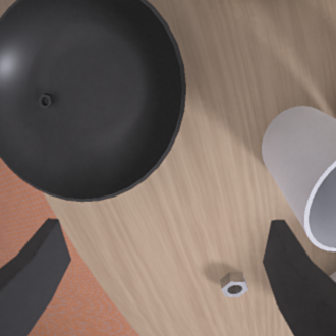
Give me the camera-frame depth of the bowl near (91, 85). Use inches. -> 8.7
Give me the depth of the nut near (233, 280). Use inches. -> 11.6
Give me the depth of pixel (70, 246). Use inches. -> 51.6
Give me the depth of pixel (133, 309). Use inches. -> 14.1
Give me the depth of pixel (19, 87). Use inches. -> 8.3
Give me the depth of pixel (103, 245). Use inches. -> 11.9
